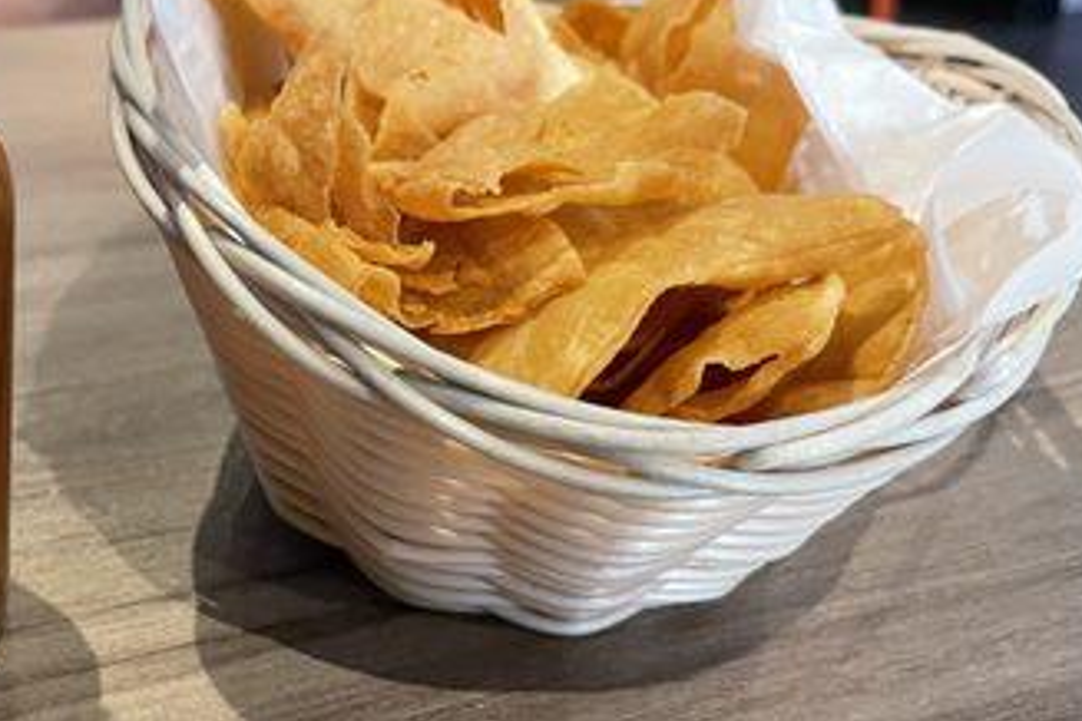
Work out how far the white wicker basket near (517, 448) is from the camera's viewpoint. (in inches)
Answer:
~15.0 in
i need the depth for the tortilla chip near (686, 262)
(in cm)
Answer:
~41.8 cm
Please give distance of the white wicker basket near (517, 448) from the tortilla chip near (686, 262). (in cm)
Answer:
~5.7 cm
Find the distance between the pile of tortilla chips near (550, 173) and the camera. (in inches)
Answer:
~17.0 in
